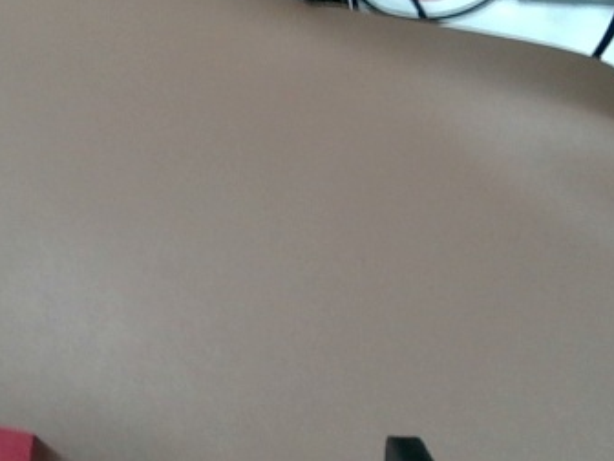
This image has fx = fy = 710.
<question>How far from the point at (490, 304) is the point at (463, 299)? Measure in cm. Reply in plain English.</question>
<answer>Just about 1.7 centimeters.</answer>
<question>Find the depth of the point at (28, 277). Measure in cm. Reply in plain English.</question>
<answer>Around 49.9 centimeters.</answer>
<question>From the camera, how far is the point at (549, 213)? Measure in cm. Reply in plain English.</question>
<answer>The depth is 48.2 centimeters.</answer>
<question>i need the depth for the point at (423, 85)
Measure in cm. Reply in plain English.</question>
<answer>Approximately 52.3 centimeters.</answer>
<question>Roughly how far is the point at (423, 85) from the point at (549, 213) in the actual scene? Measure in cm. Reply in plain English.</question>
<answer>approx 12.6 centimeters</answer>
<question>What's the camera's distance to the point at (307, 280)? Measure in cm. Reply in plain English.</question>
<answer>Maybe 48.1 centimeters.</answer>
